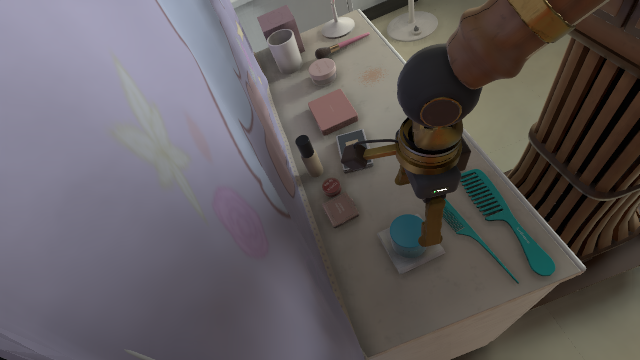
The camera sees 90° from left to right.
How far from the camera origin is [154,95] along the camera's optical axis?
150 mm

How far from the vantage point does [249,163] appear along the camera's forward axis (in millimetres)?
245

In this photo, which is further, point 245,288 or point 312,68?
point 312,68

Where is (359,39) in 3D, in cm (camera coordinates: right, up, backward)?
(11.4, 40.5, -93.1)

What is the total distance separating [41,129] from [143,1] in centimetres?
12.4

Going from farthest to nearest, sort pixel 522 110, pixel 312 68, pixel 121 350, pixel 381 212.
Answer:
pixel 522 110 > pixel 312 68 > pixel 381 212 > pixel 121 350

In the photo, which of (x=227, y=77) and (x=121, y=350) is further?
(x=227, y=77)

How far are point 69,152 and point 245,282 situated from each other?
101mm

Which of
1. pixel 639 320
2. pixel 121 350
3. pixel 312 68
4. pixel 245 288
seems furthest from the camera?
pixel 639 320

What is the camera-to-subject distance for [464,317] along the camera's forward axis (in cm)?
48.2

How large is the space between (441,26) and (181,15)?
2.186 metres

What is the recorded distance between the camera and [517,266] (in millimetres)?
502

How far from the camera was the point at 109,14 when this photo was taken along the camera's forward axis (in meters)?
0.137

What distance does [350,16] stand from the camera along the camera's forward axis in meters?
1.018

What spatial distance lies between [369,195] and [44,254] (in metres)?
0.592

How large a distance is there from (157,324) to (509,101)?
6.128 ft

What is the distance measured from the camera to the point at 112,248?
8.5 centimetres

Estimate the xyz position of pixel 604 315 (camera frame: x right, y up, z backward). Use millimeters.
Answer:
(922, -439, -1046)

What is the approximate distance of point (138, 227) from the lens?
0.316ft

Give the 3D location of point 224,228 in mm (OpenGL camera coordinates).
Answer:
(-50, -25, -170)

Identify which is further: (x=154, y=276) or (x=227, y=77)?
(x=227, y=77)

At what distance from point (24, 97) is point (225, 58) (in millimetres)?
330

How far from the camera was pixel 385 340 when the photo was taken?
0.491 meters
